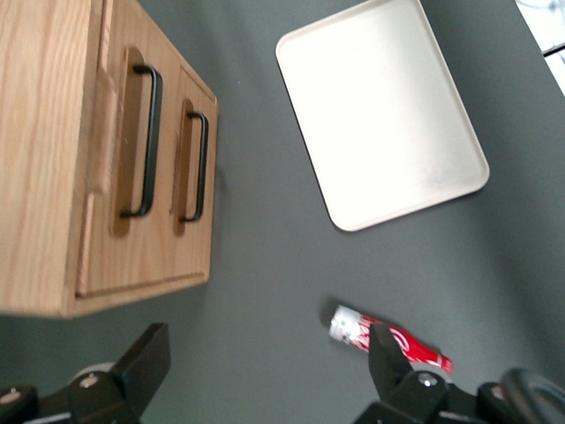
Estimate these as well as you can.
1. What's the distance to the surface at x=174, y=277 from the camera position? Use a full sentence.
In camera coordinates, the surface at x=174, y=277 has a depth of 19.6 inches.
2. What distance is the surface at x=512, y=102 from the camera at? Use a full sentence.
From where the picture was taken, the surface at x=512, y=102 is about 22.2 inches away.
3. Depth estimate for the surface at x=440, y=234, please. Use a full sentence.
Seen from the camera, the surface at x=440, y=234 lies at a depth of 22.3 inches.
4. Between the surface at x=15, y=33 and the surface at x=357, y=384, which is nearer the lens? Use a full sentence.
Looking at the surface at x=357, y=384 and the surface at x=15, y=33, what sits nearer the lens is the surface at x=15, y=33.
